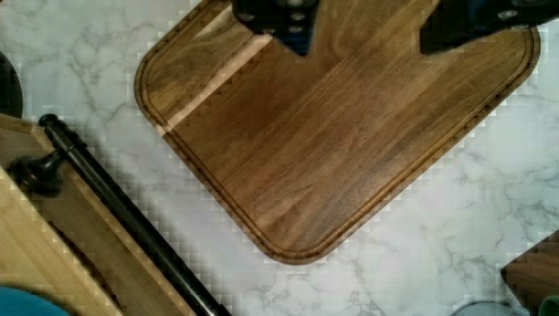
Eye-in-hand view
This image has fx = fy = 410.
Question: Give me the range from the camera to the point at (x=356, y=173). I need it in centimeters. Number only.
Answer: 44.2

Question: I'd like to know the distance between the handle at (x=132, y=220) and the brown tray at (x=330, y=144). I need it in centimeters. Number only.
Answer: 21.6

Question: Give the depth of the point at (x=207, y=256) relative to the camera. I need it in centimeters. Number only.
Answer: 46.5

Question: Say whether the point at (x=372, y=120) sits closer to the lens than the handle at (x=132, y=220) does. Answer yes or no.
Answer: No.

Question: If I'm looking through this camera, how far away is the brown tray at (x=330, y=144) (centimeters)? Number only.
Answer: 44.8

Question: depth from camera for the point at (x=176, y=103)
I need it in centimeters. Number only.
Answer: 47.3

